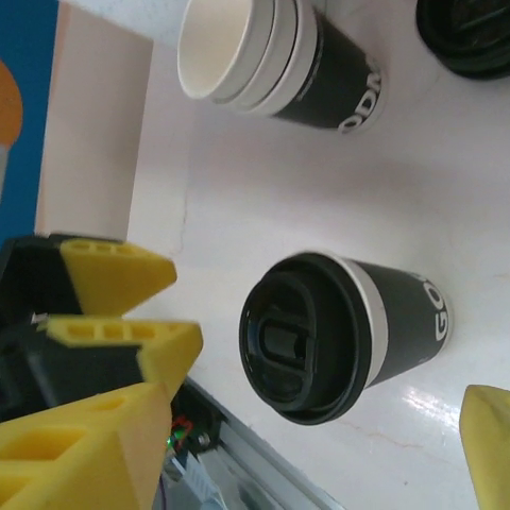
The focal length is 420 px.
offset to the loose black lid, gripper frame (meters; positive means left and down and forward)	[-0.106, -0.080, 0.212]
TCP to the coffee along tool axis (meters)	0.092
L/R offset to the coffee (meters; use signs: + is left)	-0.009
